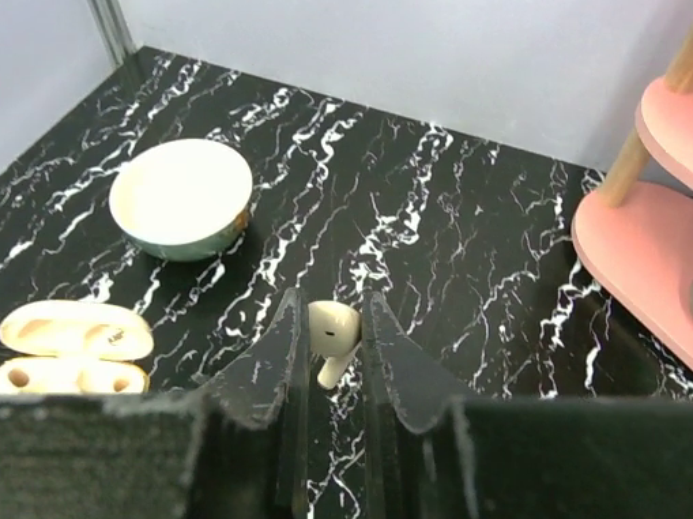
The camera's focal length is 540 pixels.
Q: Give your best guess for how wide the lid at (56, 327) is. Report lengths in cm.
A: 2.0
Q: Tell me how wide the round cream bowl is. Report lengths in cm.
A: 15.1
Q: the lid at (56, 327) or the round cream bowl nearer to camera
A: lid
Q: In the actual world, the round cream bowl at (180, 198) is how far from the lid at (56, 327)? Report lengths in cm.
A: 45.6
